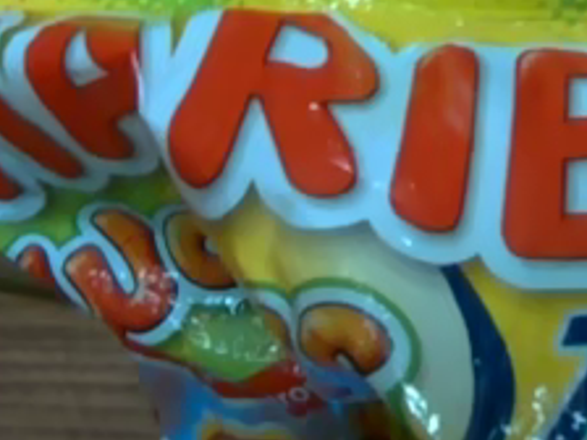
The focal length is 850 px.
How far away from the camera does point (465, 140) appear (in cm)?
7.3

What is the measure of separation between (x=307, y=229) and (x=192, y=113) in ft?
0.052

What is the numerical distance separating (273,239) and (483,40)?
2.8 centimetres

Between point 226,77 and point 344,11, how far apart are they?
0.014 metres

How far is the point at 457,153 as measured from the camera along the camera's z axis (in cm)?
7.2

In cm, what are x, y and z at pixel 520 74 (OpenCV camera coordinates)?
(2.1, -1.3, 7.5)

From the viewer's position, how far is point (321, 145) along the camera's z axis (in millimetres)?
75

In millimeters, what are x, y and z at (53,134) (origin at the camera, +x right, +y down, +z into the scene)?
(-24, -9, 93)

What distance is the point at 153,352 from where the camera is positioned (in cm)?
11.0

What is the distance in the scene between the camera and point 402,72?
0.254 ft

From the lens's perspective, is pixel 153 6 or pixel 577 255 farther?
pixel 153 6

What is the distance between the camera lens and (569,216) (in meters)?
0.069

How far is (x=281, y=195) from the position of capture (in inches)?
2.90

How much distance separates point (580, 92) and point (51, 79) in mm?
51

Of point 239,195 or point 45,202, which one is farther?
point 45,202

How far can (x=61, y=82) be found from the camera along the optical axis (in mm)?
87

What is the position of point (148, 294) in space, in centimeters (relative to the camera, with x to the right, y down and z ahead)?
(-1.6, 0.8, 10.6)

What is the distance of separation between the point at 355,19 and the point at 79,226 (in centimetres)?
4.2

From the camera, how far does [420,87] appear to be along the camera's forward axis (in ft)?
0.249
